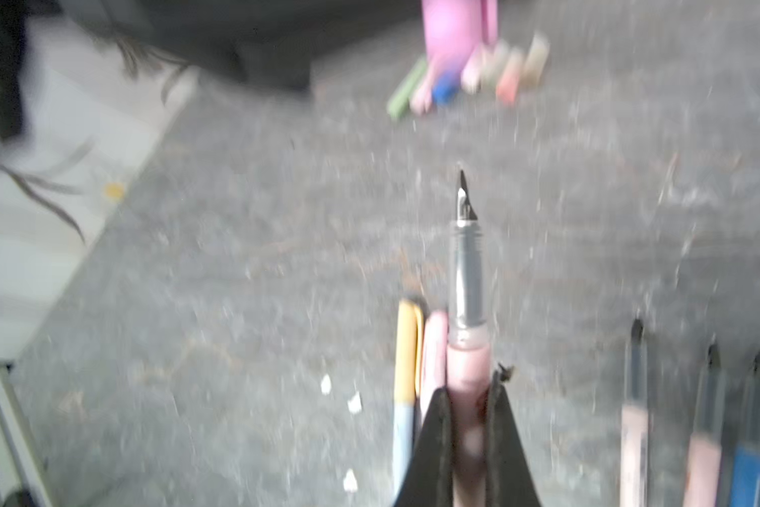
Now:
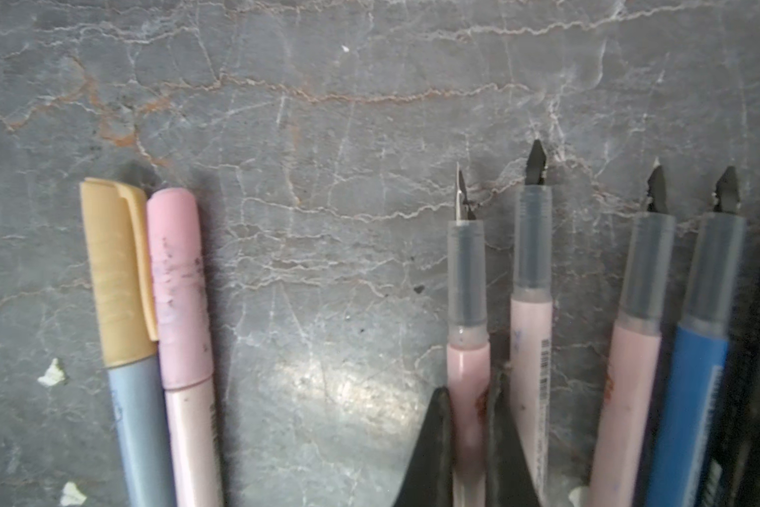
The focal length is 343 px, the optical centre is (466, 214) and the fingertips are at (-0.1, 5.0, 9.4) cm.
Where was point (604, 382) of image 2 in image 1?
[685, 477]
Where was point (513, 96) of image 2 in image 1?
[624, 289]
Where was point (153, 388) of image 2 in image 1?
[413, 421]
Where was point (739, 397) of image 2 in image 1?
out of view
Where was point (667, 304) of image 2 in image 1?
[724, 430]
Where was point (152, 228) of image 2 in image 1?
[427, 333]
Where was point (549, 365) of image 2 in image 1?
[646, 457]
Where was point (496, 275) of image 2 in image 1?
[613, 394]
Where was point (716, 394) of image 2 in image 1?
out of view
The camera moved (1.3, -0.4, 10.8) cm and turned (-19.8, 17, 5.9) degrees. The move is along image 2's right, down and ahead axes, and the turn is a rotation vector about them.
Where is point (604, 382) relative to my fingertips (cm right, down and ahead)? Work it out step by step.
Match in image 1: (685, 477)
Lens distortion: small, but non-square pixels can throw off triangulation
Depth ≈ 10.2 cm
Right of the camera ≈ 4.1 cm
Down from the camera ≈ 4.7 cm
From the fingertips = (right, down, depth) - fingertips = (4.1, 4.7, 10.2) - (-0.1, 5.0, 9.4) = (4.2, -0.3, 0.8) cm
Would closing now pinch that exact spot? maybe
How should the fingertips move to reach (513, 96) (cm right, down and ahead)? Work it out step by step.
Match in image 1: (624, 289)
Lens distortion: small, but non-square pixels can throw off triangulation
Depth ≈ 10.7 cm
Right of the camera ≈ 1.5 cm
Down from the camera ≈ -3.4 cm
From the fingertips = (right, down, depth) - fingertips = (1.5, -3.4, 10.7) - (-0.1, 5.0, 9.4) = (1.6, -8.4, 1.3) cm
Would closing now pinch that exact spot? no
